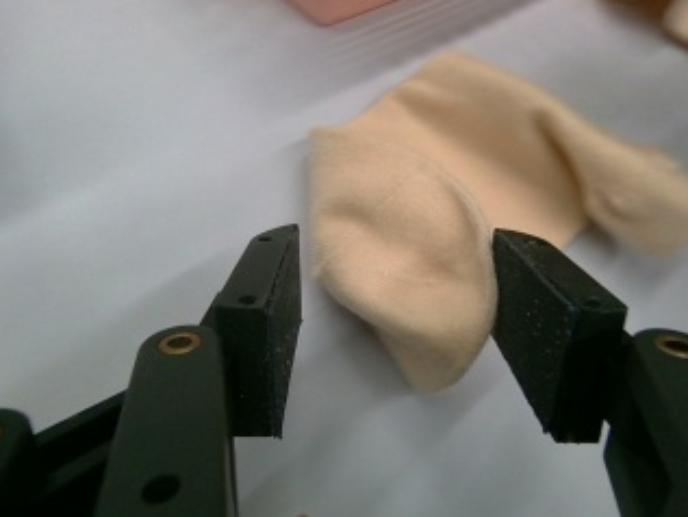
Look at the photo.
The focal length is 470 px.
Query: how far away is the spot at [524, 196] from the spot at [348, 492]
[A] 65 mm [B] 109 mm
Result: B
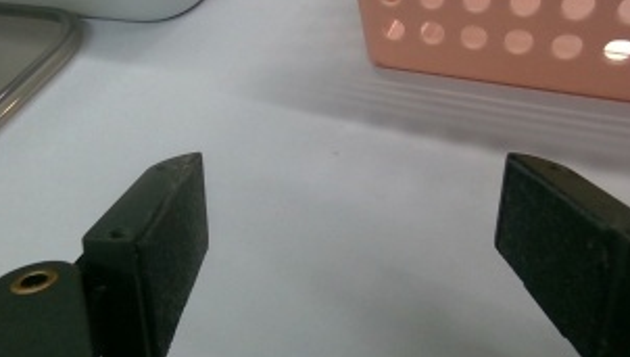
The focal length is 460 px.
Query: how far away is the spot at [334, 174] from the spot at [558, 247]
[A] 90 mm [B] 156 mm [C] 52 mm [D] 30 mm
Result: A
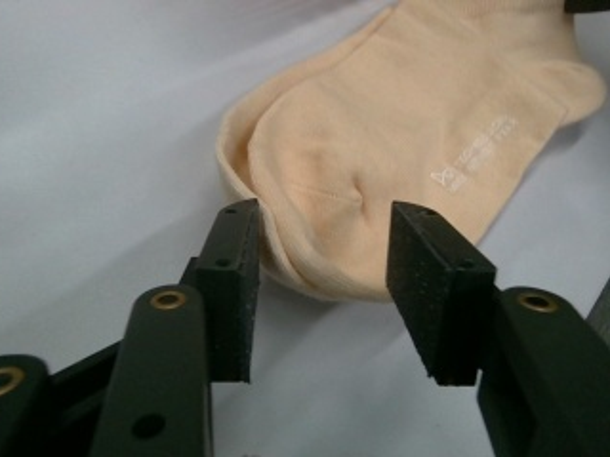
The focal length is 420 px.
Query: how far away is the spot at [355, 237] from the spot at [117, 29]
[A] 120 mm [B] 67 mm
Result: A
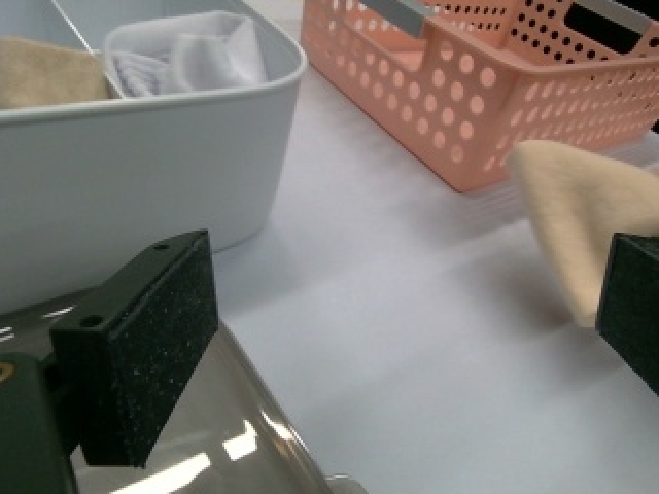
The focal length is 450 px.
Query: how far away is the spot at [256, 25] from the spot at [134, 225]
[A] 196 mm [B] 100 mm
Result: B
